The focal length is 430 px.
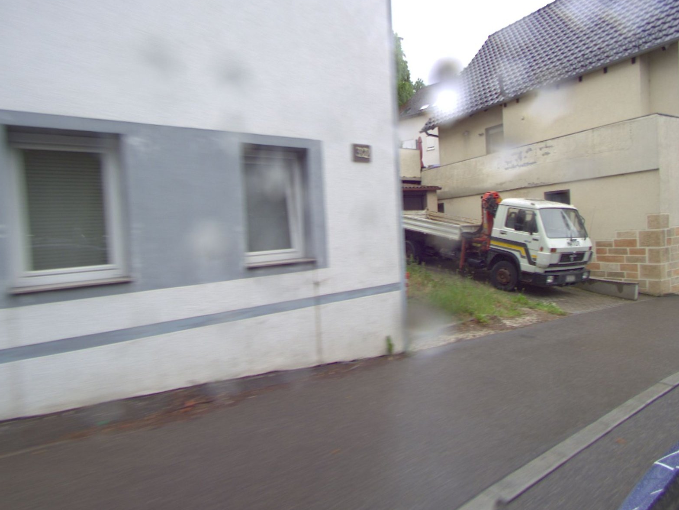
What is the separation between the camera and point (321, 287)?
16.3ft

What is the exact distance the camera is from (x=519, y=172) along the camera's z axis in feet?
49.5

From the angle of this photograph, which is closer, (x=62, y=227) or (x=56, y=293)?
(x=56, y=293)

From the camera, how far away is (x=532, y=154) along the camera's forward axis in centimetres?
1465

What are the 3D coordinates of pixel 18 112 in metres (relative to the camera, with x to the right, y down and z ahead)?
(-2.43, -1.04, 3.16)

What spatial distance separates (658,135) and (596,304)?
5135 mm

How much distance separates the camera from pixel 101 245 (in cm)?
387

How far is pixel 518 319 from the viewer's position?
26.0 feet

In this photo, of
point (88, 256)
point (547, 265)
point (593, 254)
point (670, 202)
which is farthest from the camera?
point (593, 254)

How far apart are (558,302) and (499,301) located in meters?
1.31

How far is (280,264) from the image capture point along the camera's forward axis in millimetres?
4598

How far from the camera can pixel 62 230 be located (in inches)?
146

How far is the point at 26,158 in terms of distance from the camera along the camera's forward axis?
11.8 ft

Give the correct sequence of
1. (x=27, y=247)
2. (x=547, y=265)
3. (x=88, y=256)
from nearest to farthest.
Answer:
1. (x=27, y=247)
2. (x=88, y=256)
3. (x=547, y=265)

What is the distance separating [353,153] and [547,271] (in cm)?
845

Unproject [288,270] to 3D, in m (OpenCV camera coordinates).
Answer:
(-0.56, 0.16, 4.67)

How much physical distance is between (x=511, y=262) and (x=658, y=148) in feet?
16.3

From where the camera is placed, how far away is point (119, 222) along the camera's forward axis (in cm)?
382

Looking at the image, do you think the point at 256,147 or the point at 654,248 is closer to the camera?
the point at 256,147

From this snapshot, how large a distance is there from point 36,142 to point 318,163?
2.69 m

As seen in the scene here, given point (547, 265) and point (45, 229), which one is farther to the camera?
point (547, 265)

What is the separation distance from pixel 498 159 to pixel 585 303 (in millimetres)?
7380

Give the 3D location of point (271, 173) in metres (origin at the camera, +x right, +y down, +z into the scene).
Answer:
(-0.82, -0.95, 5.15)
